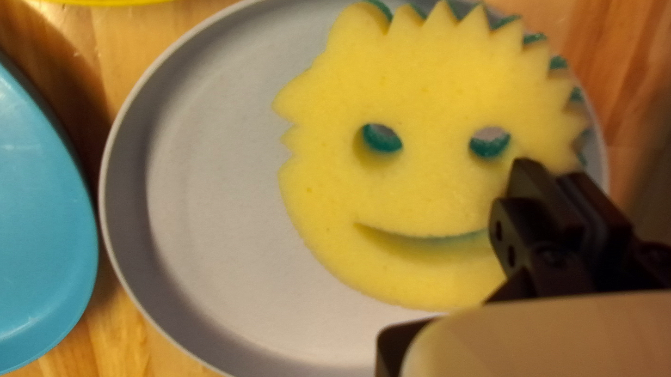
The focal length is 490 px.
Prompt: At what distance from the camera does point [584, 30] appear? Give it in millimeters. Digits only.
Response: 226

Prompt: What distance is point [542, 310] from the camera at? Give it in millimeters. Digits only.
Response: 76

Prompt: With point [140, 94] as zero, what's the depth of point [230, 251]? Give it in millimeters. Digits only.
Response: 67

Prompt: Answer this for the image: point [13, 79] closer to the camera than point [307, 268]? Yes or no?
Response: yes

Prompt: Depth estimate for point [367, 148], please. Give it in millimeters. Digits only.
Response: 162

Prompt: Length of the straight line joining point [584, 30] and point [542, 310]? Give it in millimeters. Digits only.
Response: 193

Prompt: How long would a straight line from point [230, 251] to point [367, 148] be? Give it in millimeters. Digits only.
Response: 141

